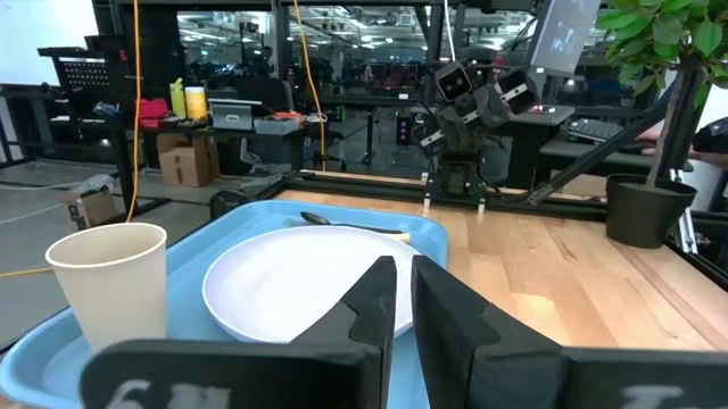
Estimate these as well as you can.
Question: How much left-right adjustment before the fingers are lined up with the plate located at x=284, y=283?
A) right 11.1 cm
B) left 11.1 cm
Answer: B

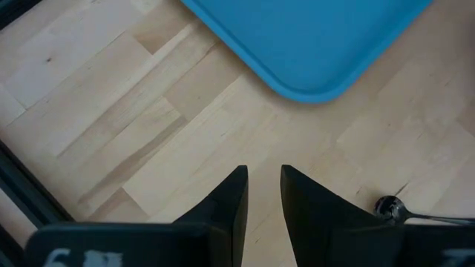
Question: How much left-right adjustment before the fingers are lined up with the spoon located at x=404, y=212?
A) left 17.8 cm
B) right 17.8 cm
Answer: B

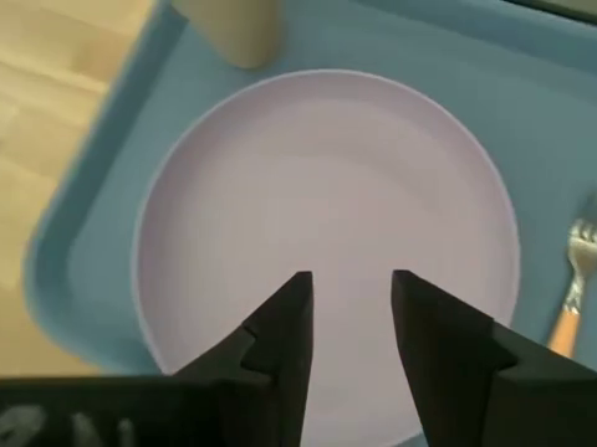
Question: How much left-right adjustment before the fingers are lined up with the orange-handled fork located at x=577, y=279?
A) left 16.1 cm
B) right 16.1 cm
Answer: B

